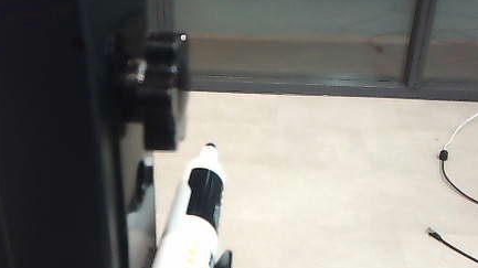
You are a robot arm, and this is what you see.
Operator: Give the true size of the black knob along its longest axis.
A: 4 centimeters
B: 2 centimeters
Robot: B
